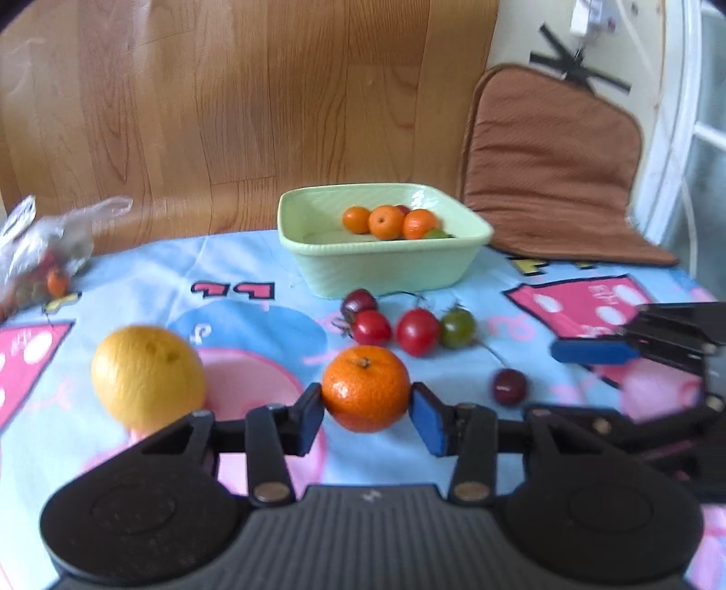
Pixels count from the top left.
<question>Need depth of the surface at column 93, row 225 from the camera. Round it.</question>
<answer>31 cm</answer>
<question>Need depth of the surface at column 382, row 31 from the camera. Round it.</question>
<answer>28 cm</answer>
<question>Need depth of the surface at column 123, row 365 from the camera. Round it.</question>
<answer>13 cm</answer>
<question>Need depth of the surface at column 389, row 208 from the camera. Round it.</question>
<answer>34 cm</answer>
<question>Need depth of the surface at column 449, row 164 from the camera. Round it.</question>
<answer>43 cm</answer>
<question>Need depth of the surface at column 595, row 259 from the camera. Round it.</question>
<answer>34 cm</answer>
